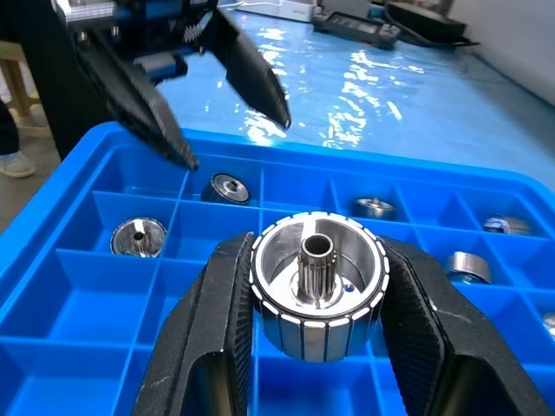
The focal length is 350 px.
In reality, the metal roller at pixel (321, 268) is 3.1 cm wide.
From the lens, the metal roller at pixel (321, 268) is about 7.7 cm away.
